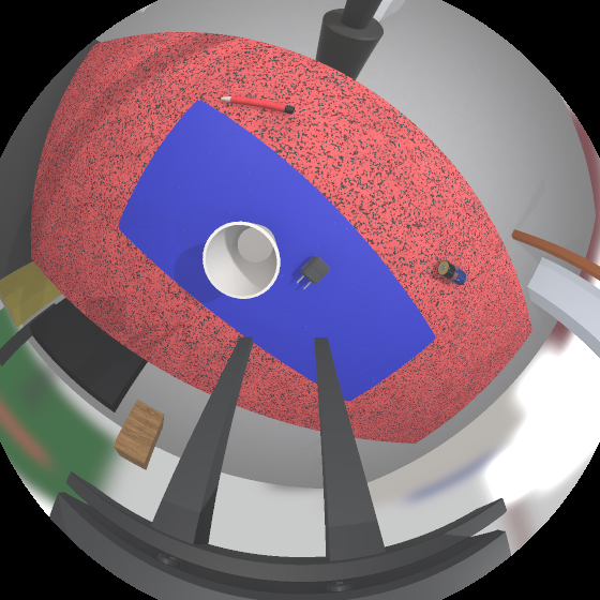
In this image, the depth of the cup located at (241,259) is roughly 25.5 cm.
For the marker located at (259,103) versus the battery located at (451,272), closer to the camera is the marker.
The distance separating the battery located at (451,272) and the marker located at (259,103) is roughly 35.2 cm.
In camera coordinates, the plug located at (314,270) has a depth of 25.6 cm.
